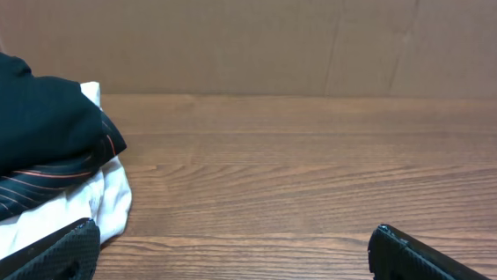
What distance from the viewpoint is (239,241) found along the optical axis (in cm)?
29.3

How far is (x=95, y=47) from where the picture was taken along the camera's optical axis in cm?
55.1

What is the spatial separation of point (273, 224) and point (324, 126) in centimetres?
25.4

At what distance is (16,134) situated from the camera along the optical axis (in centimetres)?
22.2

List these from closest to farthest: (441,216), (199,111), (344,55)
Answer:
(441,216) → (199,111) → (344,55)

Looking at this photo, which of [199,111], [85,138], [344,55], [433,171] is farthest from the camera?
[344,55]

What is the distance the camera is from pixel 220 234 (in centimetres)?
30.0

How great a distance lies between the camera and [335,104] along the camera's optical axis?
59.5 centimetres

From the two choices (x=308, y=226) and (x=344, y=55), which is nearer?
(x=308, y=226)

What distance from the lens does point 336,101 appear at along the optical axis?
0.61m

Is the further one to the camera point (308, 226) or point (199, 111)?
point (199, 111)

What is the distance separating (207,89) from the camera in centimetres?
61.3

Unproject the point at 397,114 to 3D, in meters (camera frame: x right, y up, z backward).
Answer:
(0.290, 0.049, -0.567)

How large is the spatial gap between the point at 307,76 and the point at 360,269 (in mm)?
423

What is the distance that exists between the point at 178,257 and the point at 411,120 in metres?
0.49

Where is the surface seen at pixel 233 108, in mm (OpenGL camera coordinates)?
(-30, 63, -561)

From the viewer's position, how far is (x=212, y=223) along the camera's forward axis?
1.023 feet

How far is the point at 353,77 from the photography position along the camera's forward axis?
616 millimetres

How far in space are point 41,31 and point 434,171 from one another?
0.72 meters

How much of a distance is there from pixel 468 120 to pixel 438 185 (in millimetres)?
262

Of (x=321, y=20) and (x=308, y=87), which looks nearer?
(x=321, y=20)

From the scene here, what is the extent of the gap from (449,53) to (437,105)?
10.9cm

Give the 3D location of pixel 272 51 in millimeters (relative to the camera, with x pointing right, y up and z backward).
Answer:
(49, 179, -576)
